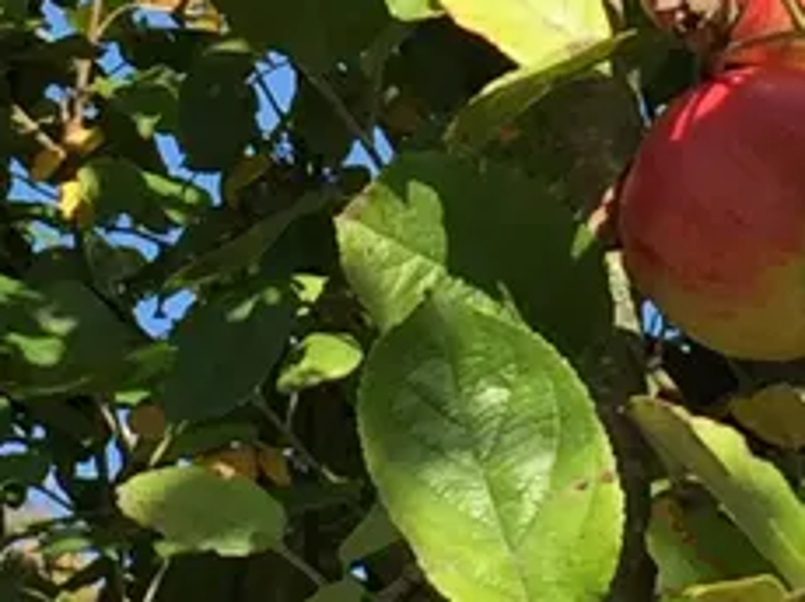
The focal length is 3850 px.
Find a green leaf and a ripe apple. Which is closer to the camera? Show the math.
Green leaf: pixel (491, 470), depth ≈ 73.7 cm
Ripe apple: pixel (768, 211), depth ≈ 84.7 cm
Comparison: 73.7 < 84.7
Answer: green leaf
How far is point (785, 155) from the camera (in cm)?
85.0
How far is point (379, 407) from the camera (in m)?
0.74
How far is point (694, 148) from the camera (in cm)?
85.6
